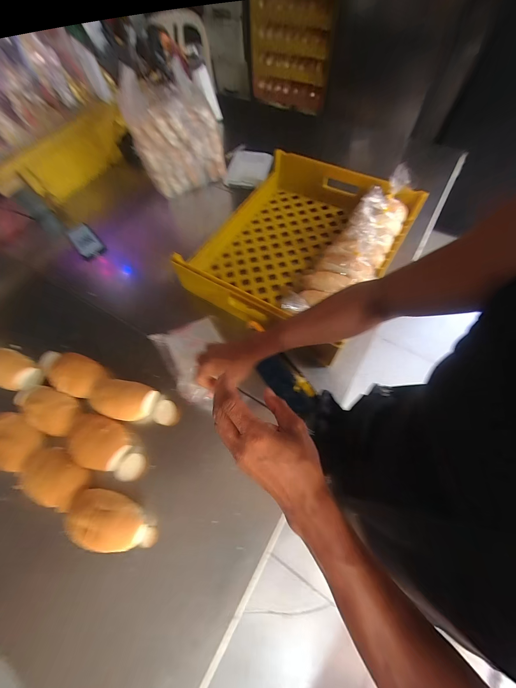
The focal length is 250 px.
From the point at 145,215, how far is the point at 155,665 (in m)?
1.278

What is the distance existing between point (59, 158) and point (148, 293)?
23.20 inches

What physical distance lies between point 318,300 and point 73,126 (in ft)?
3.651

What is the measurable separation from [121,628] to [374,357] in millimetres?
727

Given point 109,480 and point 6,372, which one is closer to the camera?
point 109,480

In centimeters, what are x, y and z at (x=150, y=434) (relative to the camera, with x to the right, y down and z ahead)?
(-24.9, 21.1, 57.7)

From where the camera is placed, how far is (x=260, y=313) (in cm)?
61.8

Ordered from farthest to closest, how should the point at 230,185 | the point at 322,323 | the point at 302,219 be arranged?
1. the point at 230,185
2. the point at 302,219
3. the point at 322,323

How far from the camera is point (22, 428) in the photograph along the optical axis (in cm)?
55.6

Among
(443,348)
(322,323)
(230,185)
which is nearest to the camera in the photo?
(322,323)

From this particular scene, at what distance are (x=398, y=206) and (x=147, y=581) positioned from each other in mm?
1059

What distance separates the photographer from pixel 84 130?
0.950 metres

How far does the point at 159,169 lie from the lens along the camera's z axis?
2.905ft

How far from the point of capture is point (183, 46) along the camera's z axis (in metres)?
1.355

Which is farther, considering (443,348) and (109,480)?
(443,348)

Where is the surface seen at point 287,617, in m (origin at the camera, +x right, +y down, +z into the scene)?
(0.119, 1.108, 1.007)

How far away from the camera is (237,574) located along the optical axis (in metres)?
0.465

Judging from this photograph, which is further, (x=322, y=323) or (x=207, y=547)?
(x=207, y=547)

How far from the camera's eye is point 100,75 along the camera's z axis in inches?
32.58

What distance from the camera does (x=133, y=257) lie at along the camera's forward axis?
1166 mm

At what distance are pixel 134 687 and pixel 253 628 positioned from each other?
83.6cm

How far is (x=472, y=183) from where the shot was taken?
2.950 ft

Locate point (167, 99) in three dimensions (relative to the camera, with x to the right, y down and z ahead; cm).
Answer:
(-28.9, -78.2, 79.5)
